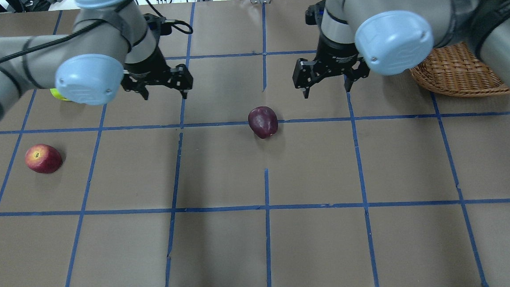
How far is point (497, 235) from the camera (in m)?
0.73
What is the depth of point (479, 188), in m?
0.78
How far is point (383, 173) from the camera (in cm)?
80.6
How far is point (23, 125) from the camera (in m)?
0.93
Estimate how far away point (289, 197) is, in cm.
79.7
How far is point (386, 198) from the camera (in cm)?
77.7
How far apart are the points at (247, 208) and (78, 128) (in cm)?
55.1
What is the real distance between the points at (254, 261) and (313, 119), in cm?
40.3
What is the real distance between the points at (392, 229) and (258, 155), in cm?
37.9
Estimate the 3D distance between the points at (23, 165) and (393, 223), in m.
1.00
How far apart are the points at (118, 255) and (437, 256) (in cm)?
76.1
